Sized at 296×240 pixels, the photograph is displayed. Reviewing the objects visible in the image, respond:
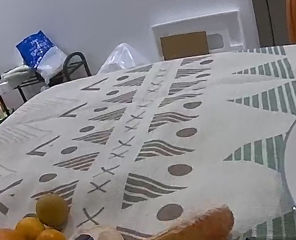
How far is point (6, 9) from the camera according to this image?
1984 mm

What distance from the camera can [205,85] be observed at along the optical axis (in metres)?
0.385

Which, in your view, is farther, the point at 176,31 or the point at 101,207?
the point at 176,31

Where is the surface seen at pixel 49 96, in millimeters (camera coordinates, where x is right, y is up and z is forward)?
(-170, 43, 560)

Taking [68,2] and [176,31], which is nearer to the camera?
[176,31]

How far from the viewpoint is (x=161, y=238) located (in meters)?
0.170

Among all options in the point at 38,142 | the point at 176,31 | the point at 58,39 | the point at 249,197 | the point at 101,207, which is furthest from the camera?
the point at 58,39

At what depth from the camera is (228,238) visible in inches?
7.33

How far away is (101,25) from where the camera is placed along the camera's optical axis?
1853mm

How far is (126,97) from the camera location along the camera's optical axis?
431 mm

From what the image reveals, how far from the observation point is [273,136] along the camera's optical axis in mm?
260

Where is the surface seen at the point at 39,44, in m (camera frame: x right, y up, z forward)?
(-0.651, 0.464, 1.912)

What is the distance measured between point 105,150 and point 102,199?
0.250ft

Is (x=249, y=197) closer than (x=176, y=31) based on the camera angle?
Yes

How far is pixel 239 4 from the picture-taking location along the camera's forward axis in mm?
1559

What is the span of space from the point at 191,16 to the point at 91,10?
57.1 centimetres

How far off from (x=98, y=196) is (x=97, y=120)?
0.499 feet

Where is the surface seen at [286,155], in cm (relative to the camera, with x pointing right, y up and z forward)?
(8.1, -2.0, 18.4)

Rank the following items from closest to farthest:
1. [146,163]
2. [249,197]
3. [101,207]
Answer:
[249,197] → [101,207] → [146,163]

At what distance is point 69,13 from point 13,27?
0.449 m

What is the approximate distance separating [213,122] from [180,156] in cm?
5.1

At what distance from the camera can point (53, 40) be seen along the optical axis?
199.7 cm

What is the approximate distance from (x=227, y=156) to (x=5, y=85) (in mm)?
2028
